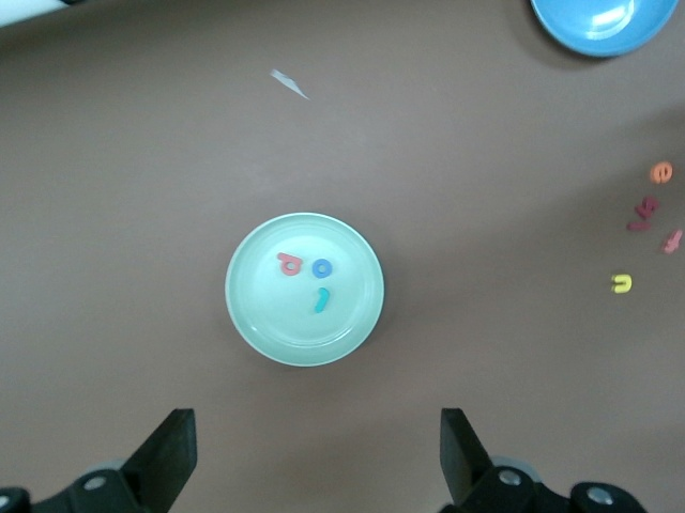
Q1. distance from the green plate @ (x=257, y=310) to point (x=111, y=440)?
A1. Approx. 270 millimetres

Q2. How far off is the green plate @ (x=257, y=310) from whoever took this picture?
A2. Approx. 535 millimetres

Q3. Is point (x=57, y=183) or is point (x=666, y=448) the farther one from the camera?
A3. Point (x=666, y=448)

